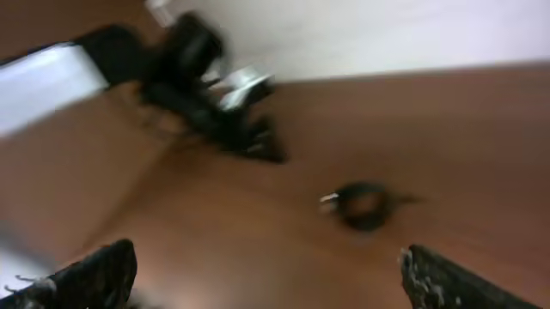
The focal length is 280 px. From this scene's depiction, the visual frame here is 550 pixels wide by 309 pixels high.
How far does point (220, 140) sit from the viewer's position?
36.7 centimetres

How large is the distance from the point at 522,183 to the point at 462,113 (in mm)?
172

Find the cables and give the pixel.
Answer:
(365,204)

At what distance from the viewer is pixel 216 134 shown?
37.1cm

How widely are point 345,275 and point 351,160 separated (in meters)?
0.232

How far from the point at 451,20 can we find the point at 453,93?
5.56 inches

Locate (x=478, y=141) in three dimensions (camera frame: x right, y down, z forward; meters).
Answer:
(0.353, -0.022, 0.474)

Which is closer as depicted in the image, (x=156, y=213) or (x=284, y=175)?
(x=284, y=175)

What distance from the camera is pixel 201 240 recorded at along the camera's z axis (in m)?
0.630

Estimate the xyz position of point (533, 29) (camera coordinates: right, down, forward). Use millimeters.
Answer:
(459, -219, 488)

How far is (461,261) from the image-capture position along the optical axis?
37.2 cm

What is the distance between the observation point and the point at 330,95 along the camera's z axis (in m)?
0.765

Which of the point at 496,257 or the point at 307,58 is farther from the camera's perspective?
the point at 307,58

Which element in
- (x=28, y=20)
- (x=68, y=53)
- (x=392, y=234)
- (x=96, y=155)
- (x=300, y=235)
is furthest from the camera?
(x=96, y=155)

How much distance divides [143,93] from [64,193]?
0.714 metres

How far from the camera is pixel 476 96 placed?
1.759ft

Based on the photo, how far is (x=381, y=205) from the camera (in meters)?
0.480

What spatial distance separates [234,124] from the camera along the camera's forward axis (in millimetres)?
371
